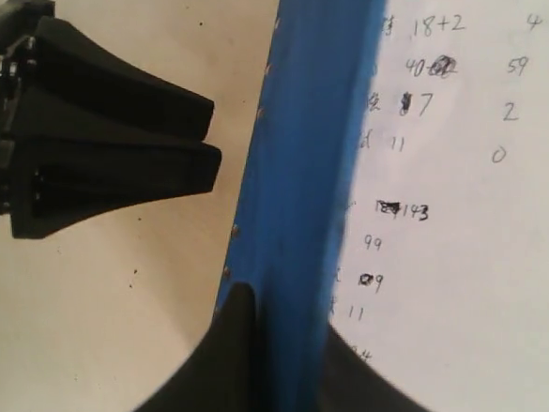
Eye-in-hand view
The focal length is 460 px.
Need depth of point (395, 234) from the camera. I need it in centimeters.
about 17.4 cm
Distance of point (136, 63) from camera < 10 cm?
no
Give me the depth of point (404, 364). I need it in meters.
about 0.169 m
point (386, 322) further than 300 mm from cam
no
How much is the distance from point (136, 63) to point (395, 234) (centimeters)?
about 18.0 cm
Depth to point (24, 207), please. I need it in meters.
about 0.158 m
